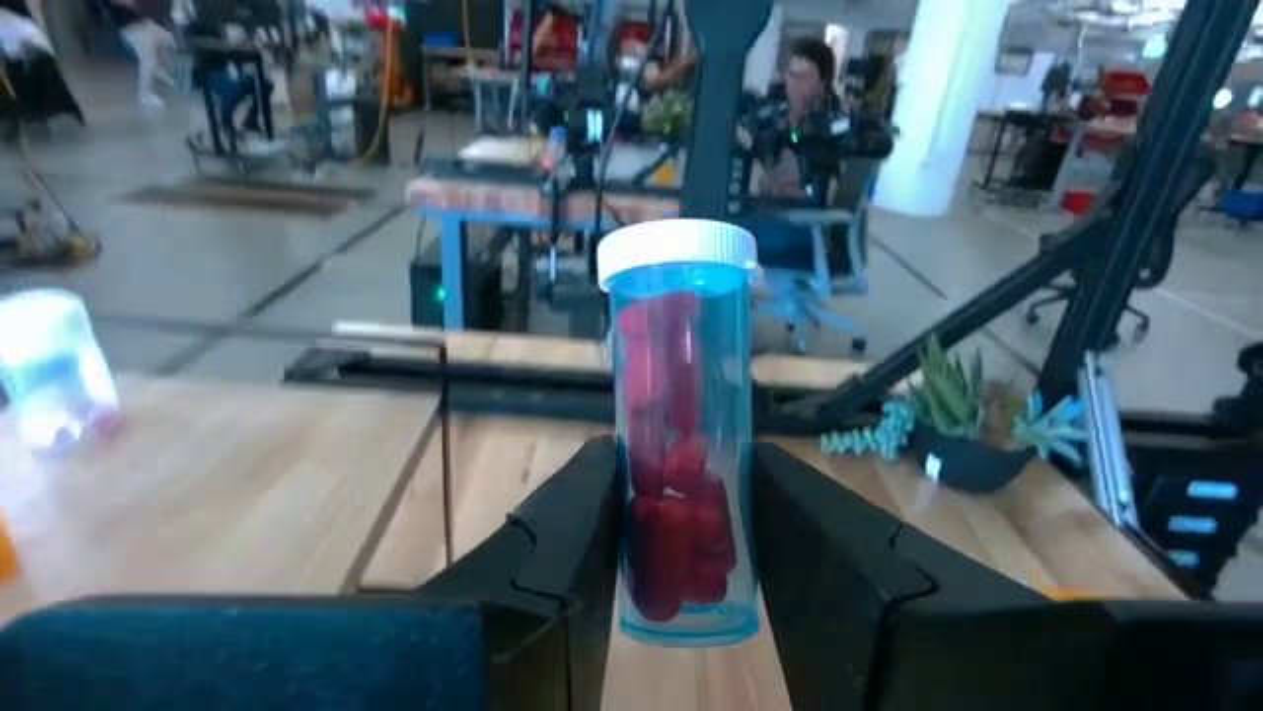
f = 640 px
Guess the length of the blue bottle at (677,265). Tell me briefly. It's 6.3 centimeters long.
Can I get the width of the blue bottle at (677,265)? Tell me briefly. Maybe 2.1 centimeters.
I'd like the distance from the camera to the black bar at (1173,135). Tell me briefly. Approximately 49.5 centimeters.
